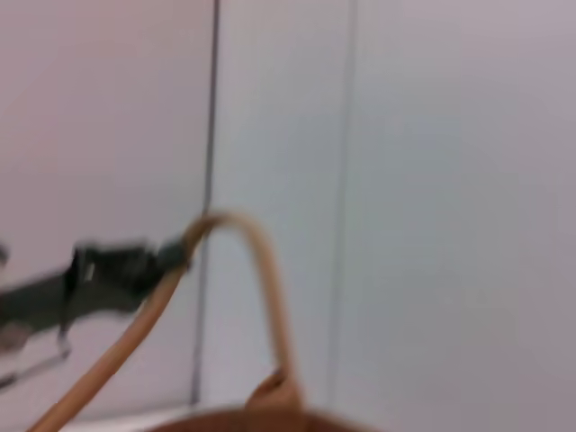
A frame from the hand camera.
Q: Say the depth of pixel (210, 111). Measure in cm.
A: 89 cm
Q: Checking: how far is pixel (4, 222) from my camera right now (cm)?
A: 73 cm
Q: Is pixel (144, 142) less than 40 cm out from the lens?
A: nope
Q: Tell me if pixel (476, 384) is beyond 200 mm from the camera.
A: yep
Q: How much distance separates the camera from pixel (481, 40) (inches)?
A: 20 in
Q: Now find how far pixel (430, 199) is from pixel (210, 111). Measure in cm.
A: 47 cm
